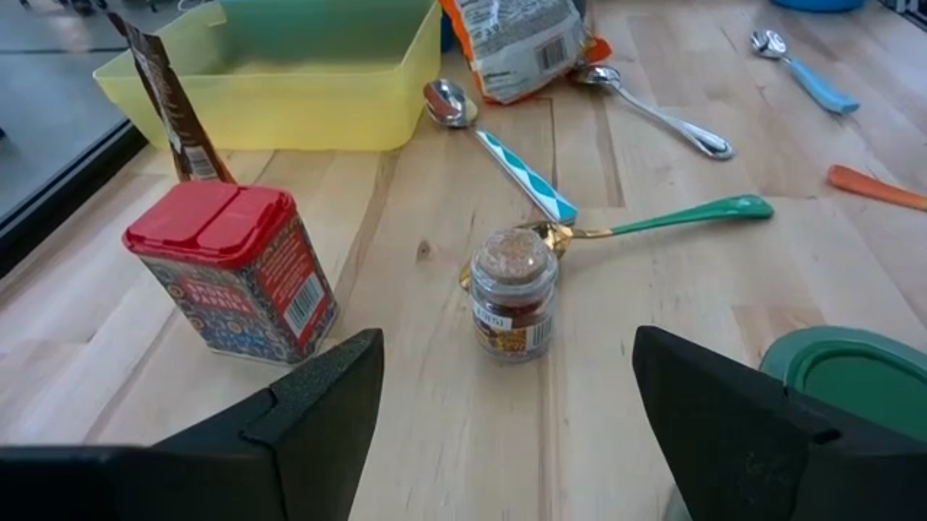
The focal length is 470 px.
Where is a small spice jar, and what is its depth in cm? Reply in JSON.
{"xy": [510, 294], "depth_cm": 20.0}
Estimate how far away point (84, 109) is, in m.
2.519
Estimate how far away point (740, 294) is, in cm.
25.1
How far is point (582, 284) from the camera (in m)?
0.264
